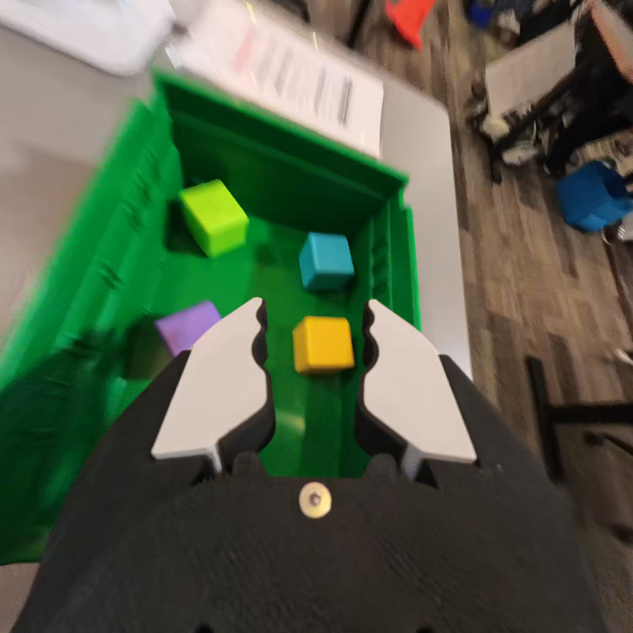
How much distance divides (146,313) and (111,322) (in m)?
0.049

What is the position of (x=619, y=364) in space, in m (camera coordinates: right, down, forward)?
(1.907, 0.304, 1.670)

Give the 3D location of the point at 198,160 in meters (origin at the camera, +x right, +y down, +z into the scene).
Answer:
(-0.106, -0.140, 0.238)

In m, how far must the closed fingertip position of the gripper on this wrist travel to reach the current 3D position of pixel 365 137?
0.379

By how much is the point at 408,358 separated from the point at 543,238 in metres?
2.442

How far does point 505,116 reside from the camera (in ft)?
6.472

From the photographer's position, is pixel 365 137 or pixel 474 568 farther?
pixel 365 137

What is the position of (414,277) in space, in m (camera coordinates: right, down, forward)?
(0.076, -0.030, 0.205)

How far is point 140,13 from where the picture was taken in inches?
12.90

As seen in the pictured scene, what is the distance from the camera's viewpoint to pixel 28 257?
211mm

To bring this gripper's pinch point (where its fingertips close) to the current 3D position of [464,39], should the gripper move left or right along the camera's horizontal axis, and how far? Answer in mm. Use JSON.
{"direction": "right", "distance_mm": 1464}

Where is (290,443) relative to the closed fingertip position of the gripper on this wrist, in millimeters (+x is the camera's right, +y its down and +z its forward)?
(-22, 116, 84)

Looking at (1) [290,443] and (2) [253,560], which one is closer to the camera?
(2) [253,560]

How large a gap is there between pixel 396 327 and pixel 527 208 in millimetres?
2499

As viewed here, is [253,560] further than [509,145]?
No

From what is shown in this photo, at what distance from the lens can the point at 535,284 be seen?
1.658 metres

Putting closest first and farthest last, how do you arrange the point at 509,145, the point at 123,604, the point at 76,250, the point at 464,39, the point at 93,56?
the point at 123,604, the point at 76,250, the point at 93,56, the point at 509,145, the point at 464,39

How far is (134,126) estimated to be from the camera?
167mm

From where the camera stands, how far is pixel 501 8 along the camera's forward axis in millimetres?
2856

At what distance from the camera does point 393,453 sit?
6.8 centimetres

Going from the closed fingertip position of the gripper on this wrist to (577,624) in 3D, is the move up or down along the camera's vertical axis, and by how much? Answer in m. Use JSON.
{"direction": "down", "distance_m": 0.053}

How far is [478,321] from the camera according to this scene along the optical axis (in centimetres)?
137.2

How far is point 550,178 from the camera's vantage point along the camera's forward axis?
2228 millimetres

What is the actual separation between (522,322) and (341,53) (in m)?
1.586

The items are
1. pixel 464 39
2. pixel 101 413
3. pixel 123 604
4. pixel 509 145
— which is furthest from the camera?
pixel 464 39

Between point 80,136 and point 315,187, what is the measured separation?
9.16 inches

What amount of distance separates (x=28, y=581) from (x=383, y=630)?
245 millimetres
